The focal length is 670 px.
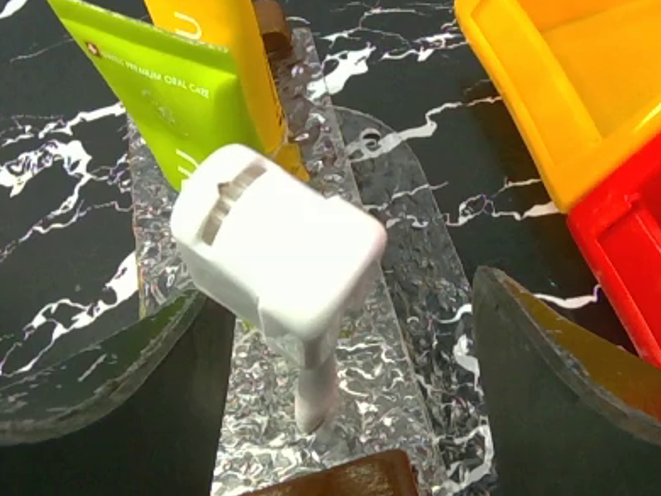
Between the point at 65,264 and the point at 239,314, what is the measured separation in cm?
25.4

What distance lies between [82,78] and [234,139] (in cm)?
26.2

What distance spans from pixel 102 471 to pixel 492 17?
0.841 ft

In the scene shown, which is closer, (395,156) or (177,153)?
(177,153)

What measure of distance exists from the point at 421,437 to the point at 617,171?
117 mm

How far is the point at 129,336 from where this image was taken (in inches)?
4.20

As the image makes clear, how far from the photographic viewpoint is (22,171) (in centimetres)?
34.3

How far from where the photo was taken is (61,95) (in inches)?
14.26

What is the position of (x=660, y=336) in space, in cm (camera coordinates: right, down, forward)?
(10.7, 2.8, 21.1)

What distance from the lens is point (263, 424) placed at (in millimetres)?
186

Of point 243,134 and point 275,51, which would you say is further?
point 275,51

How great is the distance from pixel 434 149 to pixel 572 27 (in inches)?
3.75

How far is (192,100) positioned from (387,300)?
89 mm

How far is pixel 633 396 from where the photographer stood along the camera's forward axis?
7.7 centimetres

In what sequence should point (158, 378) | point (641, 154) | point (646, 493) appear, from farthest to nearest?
point (641, 154) > point (158, 378) > point (646, 493)

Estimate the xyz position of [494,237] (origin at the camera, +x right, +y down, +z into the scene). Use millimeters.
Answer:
(68, -4, 275)

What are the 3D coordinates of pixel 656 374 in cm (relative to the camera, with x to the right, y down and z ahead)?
(4.3, 1.7, 8.7)

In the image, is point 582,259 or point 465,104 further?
point 465,104

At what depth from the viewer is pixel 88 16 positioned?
0.435 ft

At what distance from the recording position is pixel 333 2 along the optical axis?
35.6 centimetres

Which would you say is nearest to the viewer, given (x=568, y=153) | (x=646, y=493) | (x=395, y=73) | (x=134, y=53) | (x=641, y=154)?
(x=646, y=493)

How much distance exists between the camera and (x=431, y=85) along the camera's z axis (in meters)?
0.318

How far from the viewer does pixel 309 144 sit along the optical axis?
0.228 meters
